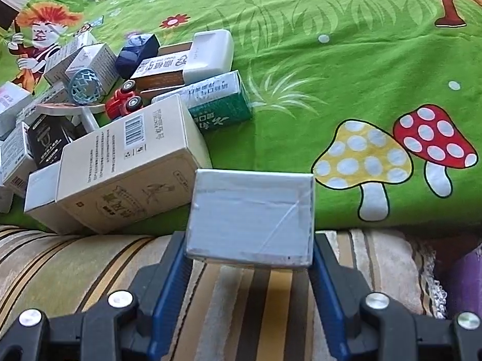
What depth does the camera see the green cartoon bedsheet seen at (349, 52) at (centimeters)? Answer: Roughly 25.1 centimeters.
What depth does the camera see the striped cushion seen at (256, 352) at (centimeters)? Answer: Roughly 10.0 centimeters.
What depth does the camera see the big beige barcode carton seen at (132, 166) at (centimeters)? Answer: Roughly 17.1 centimeters.
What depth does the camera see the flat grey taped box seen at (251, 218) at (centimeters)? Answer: Roughly 10.3 centimeters.
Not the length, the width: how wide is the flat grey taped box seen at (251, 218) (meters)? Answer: Roughly 0.041 meters.
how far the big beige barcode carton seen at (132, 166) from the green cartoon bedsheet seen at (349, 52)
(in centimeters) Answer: Roughly 19.4 centimeters.
